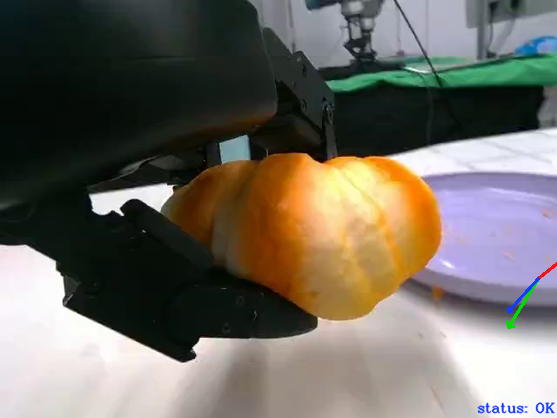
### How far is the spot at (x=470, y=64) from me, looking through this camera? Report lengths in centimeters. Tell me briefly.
Estimated at 82.9 cm.

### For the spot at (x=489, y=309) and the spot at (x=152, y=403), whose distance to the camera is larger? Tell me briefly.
The spot at (x=489, y=309) is further away.

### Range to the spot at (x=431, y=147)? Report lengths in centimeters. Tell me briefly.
56.4 cm.

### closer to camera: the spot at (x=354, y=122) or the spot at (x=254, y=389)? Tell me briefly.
The spot at (x=254, y=389) is in front.

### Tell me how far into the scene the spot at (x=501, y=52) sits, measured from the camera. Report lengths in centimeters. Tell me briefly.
Around 149.8 cm.

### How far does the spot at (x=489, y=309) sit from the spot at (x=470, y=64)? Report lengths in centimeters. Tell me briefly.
Around 83.3 cm.

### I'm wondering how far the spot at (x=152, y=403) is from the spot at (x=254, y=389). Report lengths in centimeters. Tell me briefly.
About 4.9 cm apart.

